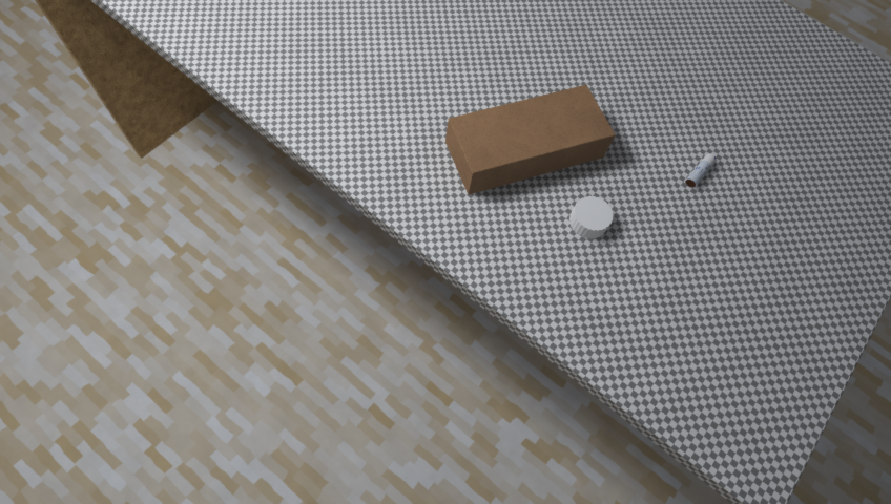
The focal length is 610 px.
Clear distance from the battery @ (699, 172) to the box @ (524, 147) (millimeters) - 130 mm
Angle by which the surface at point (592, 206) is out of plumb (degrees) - 90 deg
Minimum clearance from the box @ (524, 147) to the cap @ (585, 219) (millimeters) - 69 mm
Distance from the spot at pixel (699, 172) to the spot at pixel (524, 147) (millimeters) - 285 mm
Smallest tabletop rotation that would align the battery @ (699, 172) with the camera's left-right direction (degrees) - 49 deg
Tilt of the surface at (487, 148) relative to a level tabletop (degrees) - 0 deg
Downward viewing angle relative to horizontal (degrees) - 64 deg
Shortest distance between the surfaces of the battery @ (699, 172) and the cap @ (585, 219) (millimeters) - 148 mm
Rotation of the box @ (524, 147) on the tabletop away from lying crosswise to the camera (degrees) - 20 deg
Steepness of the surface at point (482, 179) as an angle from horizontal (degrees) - 90 deg
